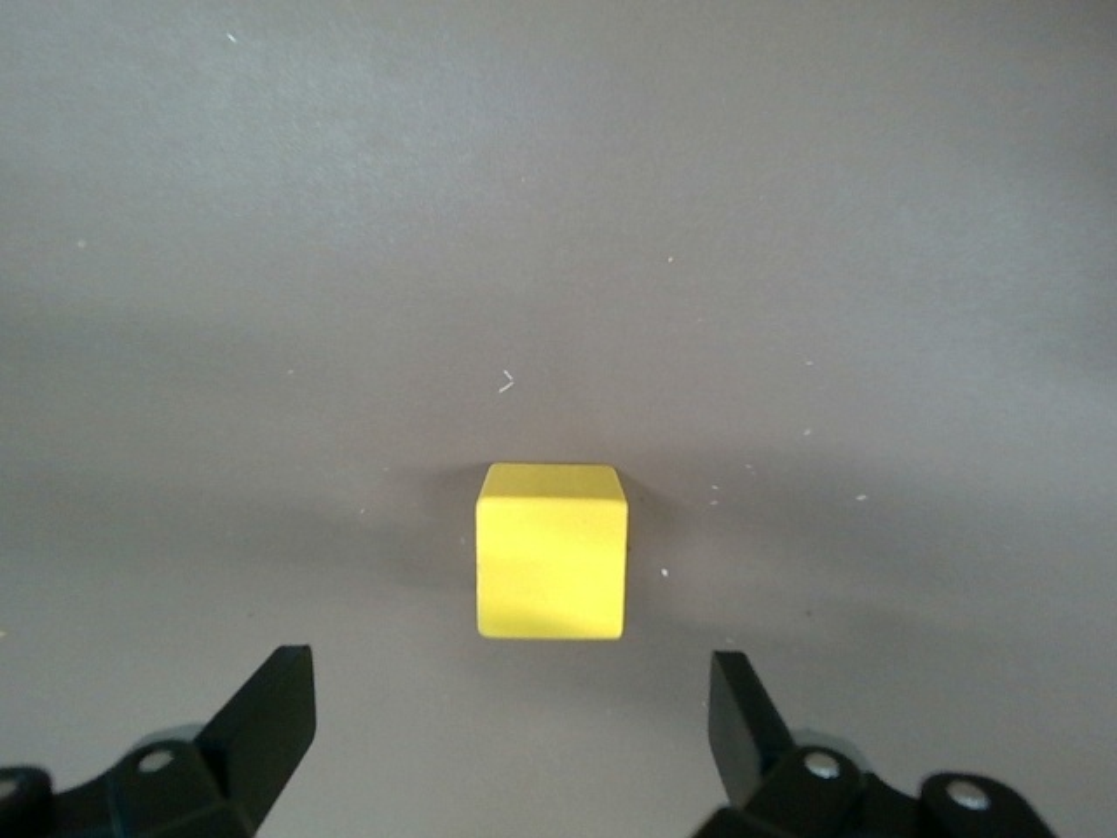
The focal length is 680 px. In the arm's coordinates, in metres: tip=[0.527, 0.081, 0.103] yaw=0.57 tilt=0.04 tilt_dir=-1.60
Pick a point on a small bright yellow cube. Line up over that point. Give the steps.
Small bright yellow cube: pixel (552, 522)
Spot straight below the gripper: (532, 575)
Error right in the image ≈ 0.007 m
Error up in the image ≈ 0.018 m
Image right, in the arm's axes = (cos(yaw), sin(yaw)) = (cos(0.57), sin(0.57)) = (0.842, 0.540)
Image up, in the arm's axes = (-sin(yaw), cos(yaw)) = (-0.540, 0.842)
Move = error right × image right + error up × image up = 0.007 × (0.842, 0.540) + 0.018 × (-0.540, 0.842) = (-0.004, 0.019) m
Goal = tip + move = (0.527, 0.081) + (-0.004, 0.019) = (0.523, 0.100) m
Length of the move = √((-0.004)² + 0.019²) = 0.019 m
Lined up already (within 0.02 m)? 0.019 < 0.02, so yes
